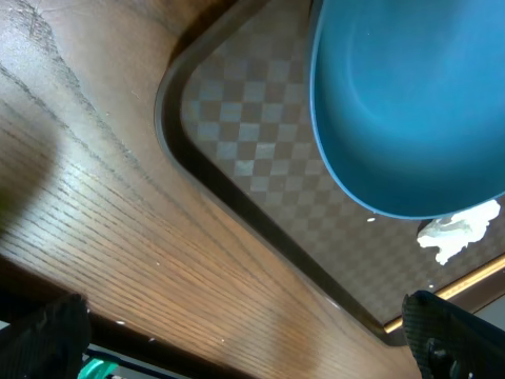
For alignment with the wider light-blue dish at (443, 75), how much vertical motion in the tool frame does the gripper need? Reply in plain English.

It's 0.043 m up.

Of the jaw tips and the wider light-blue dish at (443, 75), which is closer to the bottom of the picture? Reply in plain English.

The jaw tips are nearer the bottom of the picture than the wider light-blue dish at (443, 75).

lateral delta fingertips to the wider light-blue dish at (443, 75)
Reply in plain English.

Probably 0.128 m to the right.

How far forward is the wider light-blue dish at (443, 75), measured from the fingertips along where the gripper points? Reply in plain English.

That'd be 0.156 m.

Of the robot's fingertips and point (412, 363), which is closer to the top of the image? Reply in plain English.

The robot's fingertips are nearer the top of the image than point (412, 363).

